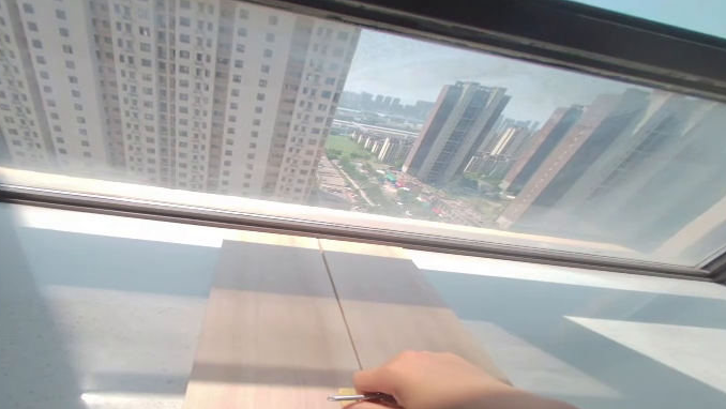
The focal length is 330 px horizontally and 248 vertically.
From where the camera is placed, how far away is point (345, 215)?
79.2 centimetres

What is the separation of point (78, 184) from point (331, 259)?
0.510 meters

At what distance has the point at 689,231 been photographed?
1.093 metres

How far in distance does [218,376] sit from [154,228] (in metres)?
0.389

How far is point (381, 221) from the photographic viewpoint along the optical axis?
2.695 feet

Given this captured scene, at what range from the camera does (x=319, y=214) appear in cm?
75.7

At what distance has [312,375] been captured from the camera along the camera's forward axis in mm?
279

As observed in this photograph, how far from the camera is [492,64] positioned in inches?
24.14

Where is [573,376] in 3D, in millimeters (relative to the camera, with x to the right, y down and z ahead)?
(260, 284, 427)

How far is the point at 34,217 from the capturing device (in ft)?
1.515

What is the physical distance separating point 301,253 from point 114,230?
0.310 meters

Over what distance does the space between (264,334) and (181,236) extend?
0.969 feet

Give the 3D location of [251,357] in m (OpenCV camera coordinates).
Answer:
(-0.106, 0.195, 0.279)

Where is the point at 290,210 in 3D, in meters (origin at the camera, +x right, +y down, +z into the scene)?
(-0.158, 0.015, 0.731)

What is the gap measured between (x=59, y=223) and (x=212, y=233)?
0.809 ft

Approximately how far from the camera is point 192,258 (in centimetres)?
44.6

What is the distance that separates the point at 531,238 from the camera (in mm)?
931
